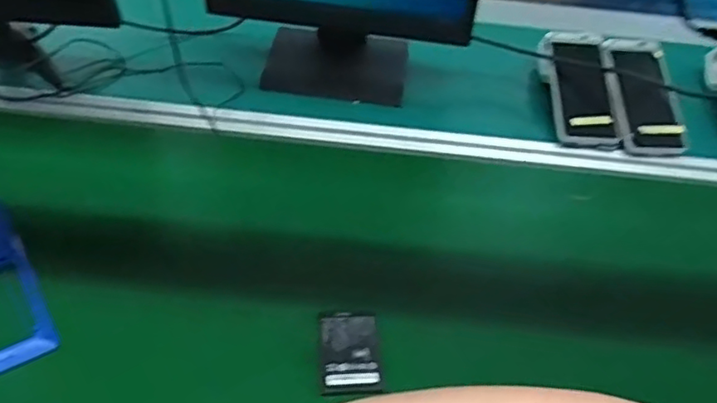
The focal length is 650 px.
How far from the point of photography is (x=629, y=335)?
81.9cm

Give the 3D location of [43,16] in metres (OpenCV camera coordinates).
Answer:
(-0.398, -0.234, 0.841)

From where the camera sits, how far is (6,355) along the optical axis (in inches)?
23.77

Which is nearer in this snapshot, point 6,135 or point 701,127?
point 701,127

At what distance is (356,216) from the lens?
879mm

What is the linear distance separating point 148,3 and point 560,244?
65.0 centimetres

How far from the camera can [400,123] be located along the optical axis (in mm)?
872

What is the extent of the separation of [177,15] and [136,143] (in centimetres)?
19.2

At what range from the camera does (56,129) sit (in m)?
0.915

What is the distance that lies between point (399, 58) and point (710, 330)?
1.792 ft

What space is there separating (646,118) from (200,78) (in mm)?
613

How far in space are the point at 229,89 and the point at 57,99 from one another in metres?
0.216

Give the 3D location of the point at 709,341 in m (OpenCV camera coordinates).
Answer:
(0.448, 0.178, 0.809)

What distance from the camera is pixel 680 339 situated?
795 mm

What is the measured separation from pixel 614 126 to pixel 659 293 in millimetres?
217

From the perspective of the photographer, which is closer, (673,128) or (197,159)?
(673,128)

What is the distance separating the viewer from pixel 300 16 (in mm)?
900

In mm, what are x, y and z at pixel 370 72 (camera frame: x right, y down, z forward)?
(18, -188, 947)

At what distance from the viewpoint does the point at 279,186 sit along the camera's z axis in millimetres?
886

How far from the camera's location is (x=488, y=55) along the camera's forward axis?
0.821 m
